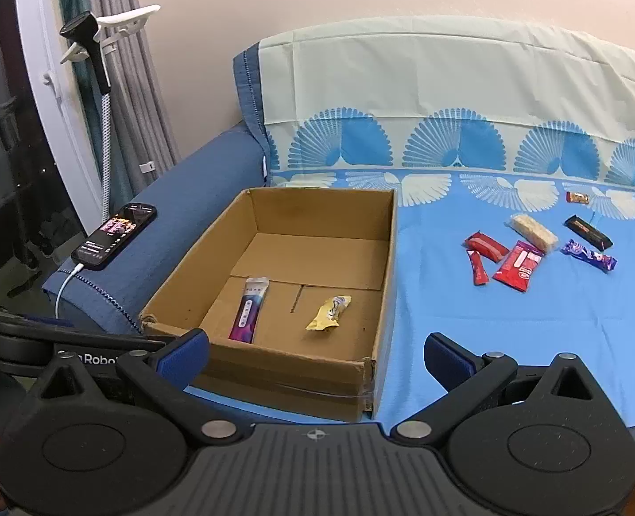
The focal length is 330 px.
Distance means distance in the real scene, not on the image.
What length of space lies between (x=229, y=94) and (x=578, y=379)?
3.789ft

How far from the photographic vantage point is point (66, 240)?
4.191 ft

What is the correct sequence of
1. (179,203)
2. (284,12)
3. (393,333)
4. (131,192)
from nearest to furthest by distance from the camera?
(393,333) → (179,203) → (284,12) → (131,192)

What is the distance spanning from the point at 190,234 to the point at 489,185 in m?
0.69

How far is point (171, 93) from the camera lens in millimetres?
1029

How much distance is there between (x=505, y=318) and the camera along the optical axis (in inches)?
17.30

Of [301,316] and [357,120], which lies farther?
[357,120]

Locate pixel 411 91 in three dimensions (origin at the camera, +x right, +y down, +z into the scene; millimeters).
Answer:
(228, -404, 712)

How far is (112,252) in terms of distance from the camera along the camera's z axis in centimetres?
42.0

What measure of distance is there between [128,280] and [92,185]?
88.9cm

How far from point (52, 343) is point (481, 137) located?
2.866 ft

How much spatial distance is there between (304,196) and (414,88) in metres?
0.41

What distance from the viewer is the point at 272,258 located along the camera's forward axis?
0.59 meters

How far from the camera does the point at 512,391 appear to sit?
0.08 metres

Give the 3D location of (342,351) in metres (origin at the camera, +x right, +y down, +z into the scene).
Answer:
(0.031, 0.120, 0.414)

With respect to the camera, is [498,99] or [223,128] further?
[223,128]

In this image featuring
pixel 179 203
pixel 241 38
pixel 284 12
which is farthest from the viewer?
pixel 241 38

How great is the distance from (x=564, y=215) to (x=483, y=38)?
46.5cm

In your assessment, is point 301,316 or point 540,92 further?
point 540,92

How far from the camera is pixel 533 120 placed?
653mm

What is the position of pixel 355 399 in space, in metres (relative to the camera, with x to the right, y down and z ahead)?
(0.039, 0.147, 0.323)

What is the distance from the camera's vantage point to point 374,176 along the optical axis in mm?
826

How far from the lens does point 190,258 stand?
458mm
